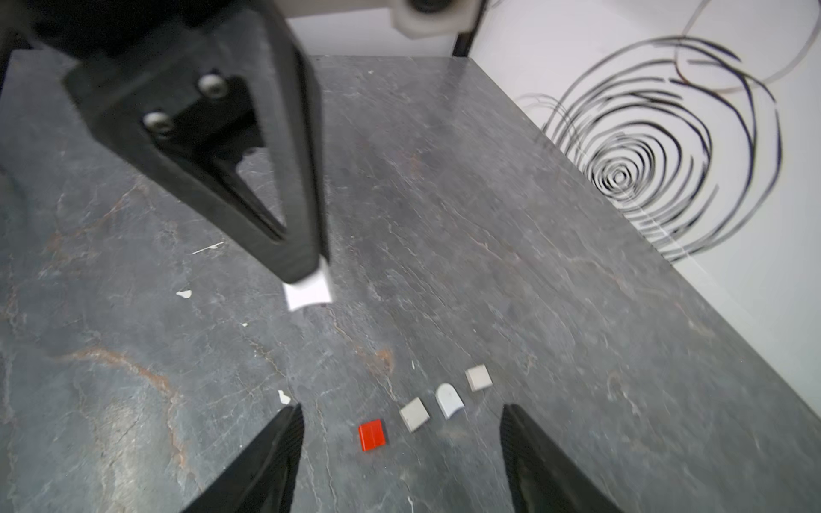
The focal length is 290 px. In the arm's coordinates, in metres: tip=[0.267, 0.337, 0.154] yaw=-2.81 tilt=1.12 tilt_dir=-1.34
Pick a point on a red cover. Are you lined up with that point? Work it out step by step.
Red cover: at (371, 434)
Where the gripper would land if lowered vertically: (363, 455)
Gap right in the image: about 0.005 m
Gap up in the image: about 0.011 m
Image right, in the arm's axes = (cos(yaw), sin(yaw)) = (cos(-2.81), sin(-2.81)) = (-0.946, -0.326)
Image up, in the arm's axes = (-sin(yaw), cos(yaw)) = (0.326, -0.946)
Move = gap right * image right + gap up * image up = 0.005 * (-0.946, -0.326) + 0.011 * (0.326, -0.946) = (-0.001, -0.012) m
Target = tip + move = (0.267, 0.337) + (-0.001, -0.012) = (0.266, 0.325) m
Length of the move = sqrt((-0.001)^2 + (-0.012)^2) = 0.012 m
Lined up (within 0.02 m)? 0.012 < 0.02, so yes
